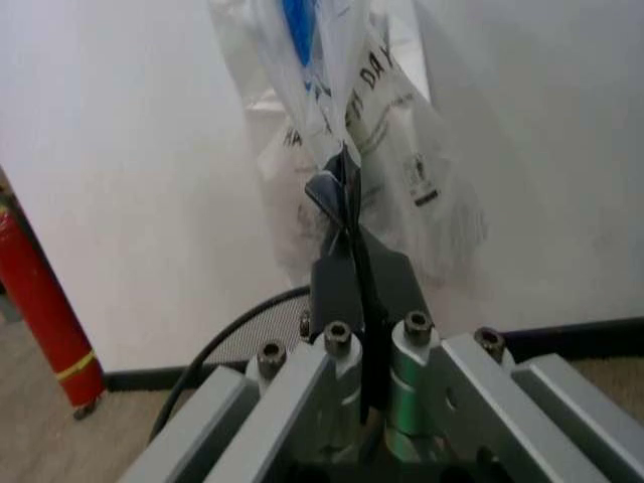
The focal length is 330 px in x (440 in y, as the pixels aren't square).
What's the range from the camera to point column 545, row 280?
Point column 545, row 280 lies at roughly 49.2 cm from the camera.
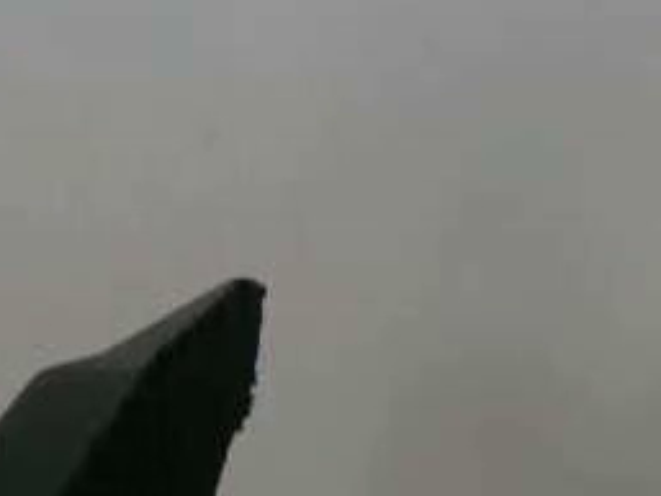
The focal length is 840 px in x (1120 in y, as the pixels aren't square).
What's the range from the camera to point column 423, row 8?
Point column 423, row 8 lies at roughly 43.7 cm from the camera.
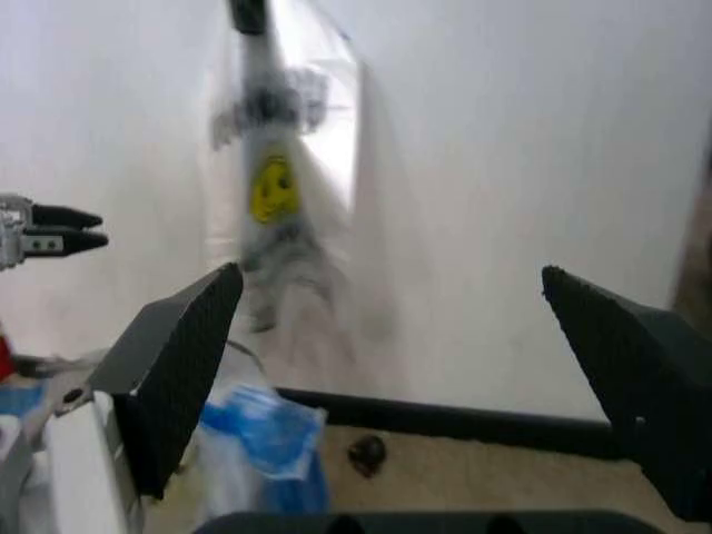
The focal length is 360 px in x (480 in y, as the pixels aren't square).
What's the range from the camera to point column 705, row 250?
Point column 705, row 250 lies at roughly 41.9 cm from the camera.
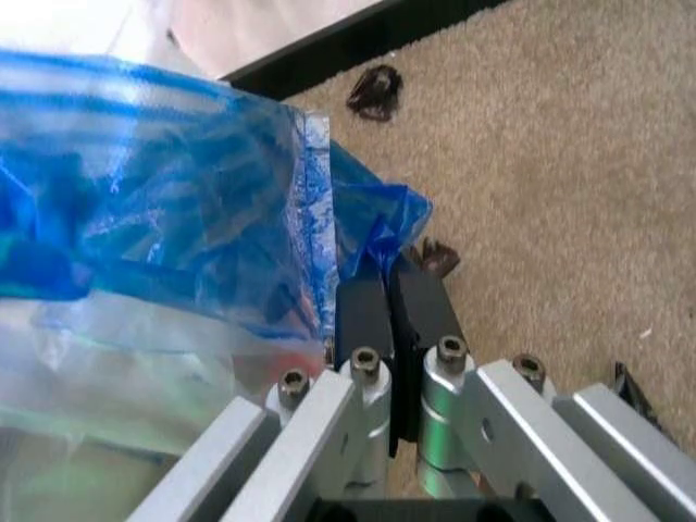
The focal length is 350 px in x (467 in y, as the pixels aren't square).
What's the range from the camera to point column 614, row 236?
Point column 614, row 236 lies at roughly 28.8 cm from the camera.
